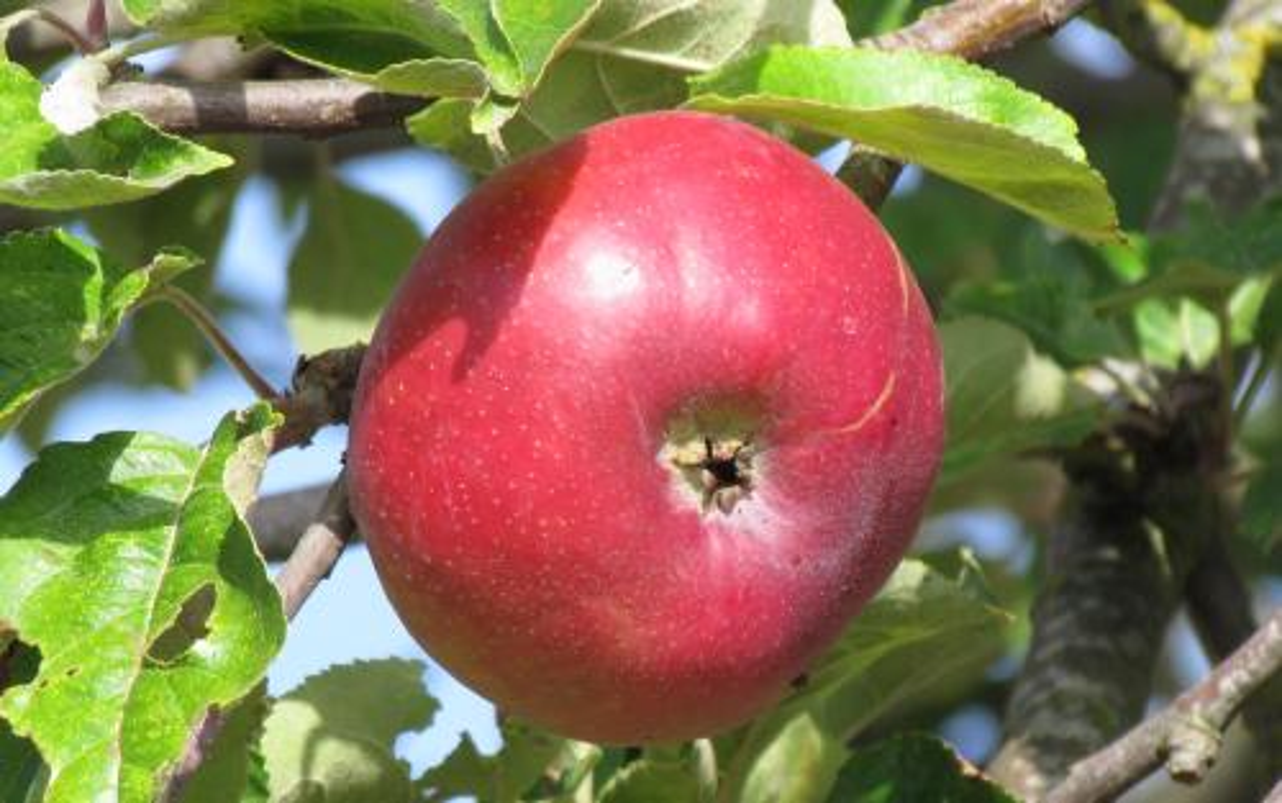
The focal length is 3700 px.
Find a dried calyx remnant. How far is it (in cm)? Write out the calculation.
Position in the image: (714, 452)
Edges: (714, 401), (716, 511)
Apparent span = √((716 − 714)² + (511 − 401)²) = 110 px
Real span ≈ 1.4 cm
Depth = focal length × real span ÷ apparent span = 3700 × 1.4 ÷ 110 = 47.1 cm
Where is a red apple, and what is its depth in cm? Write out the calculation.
Position in the image: (647, 427)
Edges: (503, 709), (785, 144)
Apparent span = √((785 − 503)² + (709 − 144)²) = 631 px
Real span ≈ 7.9 cm
Depth = focal length × real span ÷ apparent span = 3700 × 7.9 ÷ 631 = 46.3 cm
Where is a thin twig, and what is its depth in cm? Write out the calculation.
Position in the image: (262, 106)
Edges: (103, 103), (419, 109)
Apparent span = √((419 − 103)² + (109 − 103)²) = 316 px
Real span ≈ 4.3 cm
Depth = focal length × real span ÷ apparent span = 3700 × 4.3 ÷ 316 = 50.3 cm
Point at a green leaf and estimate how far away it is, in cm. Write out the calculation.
Position in the image: (924, 124)
Edges: (698, 78), (1103, 180)
Apparent span = √((1103 − 698)² + (180 − 78)²) = 418 px
Real span ≈ 5.4 cm
Depth = focal length × real span ÷ apparent span = 3700 × 5.4 ÷ 418 = 47.8 cm
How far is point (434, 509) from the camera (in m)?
0.462
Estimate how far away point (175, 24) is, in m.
0.480
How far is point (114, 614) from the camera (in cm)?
47.0
